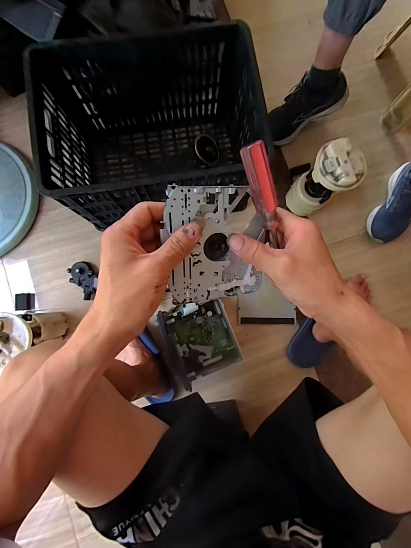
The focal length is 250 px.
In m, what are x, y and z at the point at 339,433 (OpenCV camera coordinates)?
(0.205, 0.245, 0.375)

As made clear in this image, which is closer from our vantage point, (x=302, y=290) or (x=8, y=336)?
(x=302, y=290)

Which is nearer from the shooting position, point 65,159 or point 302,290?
point 302,290

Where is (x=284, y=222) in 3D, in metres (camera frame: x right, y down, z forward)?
(0.084, -0.054, 0.259)

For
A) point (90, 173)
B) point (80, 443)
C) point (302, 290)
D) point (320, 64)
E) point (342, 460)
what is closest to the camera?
point (302, 290)

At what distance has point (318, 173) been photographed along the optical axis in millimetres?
572

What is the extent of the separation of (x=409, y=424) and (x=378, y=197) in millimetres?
753

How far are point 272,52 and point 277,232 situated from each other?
0.948 metres

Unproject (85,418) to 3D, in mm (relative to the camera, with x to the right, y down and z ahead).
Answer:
(-147, 176, 300)

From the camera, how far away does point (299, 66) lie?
0.868 m

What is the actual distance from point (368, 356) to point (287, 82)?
1015 millimetres

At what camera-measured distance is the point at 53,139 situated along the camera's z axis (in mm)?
553

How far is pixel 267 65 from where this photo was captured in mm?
871

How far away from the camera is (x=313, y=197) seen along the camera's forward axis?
0.678 metres

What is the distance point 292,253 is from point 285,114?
0.683 metres

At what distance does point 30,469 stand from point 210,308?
534 mm

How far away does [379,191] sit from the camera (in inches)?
30.94

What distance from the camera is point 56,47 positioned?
20.35 inches

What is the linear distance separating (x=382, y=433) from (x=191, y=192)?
1.274 feet

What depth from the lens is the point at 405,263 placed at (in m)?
0.767

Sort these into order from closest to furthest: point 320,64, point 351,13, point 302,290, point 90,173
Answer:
point 302,290
point 351,13
point 320,64
point 90,173

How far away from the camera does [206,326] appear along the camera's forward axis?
726 millimetres

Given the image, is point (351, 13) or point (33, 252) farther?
point (33, 252)
